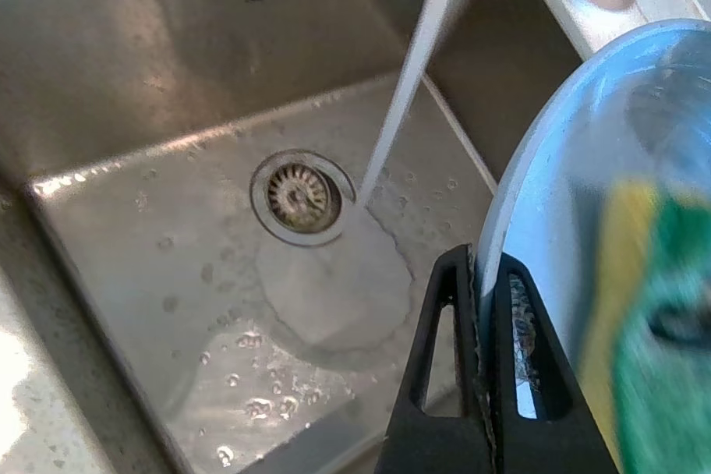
To fit around the drain strainer seen at x=300, y=184, the fingers should spread 99 millimeters.
Along the camera's viewing axis, the sponge is 182 millimeters out.
From the drain strainer seen at x=300, y=184 to the sponge seen at x=653, y=384 it is 450 millimeters.
